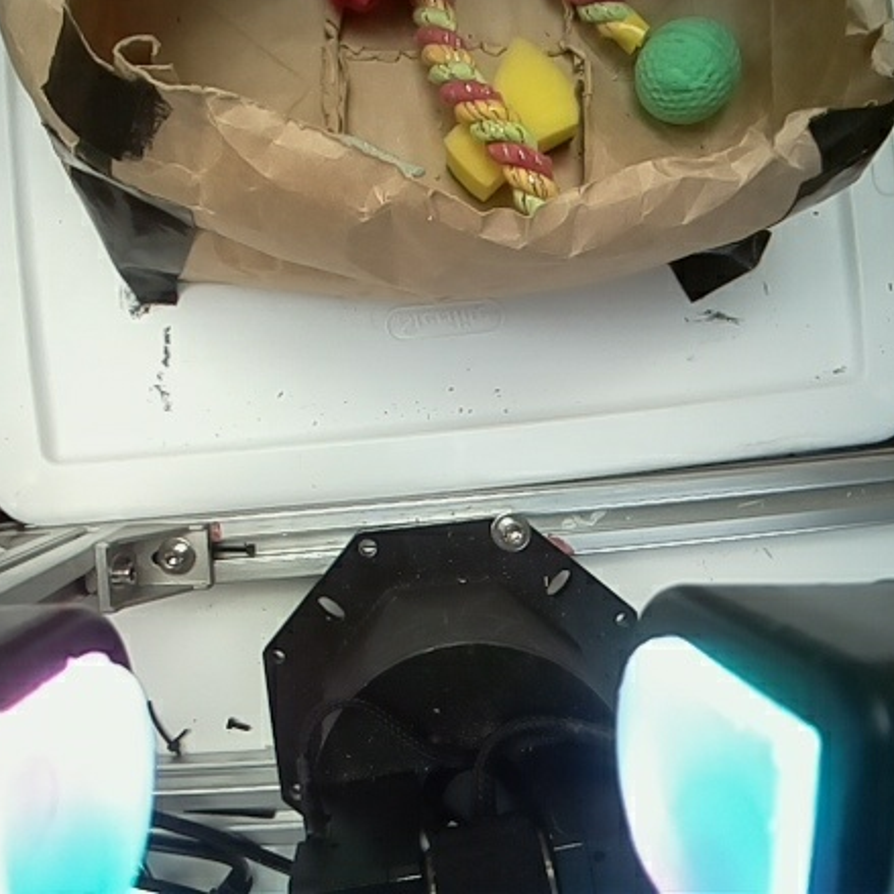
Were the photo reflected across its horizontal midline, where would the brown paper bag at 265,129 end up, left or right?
left
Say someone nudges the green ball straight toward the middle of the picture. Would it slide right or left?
left
